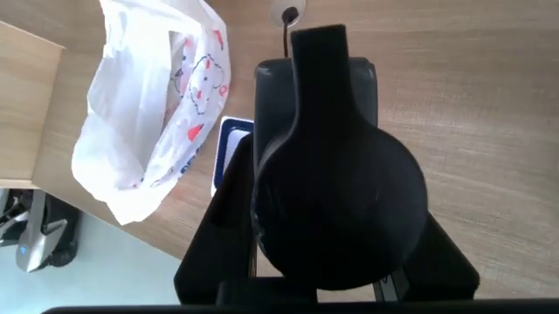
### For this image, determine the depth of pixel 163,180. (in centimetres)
38.4 cm

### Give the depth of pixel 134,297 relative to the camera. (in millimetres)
1459 mm

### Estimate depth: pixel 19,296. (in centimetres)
190.7 cm

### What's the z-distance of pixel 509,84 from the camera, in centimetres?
27.4 cm

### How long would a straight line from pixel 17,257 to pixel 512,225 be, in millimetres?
2113 mm

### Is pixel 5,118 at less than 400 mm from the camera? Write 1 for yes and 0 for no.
0

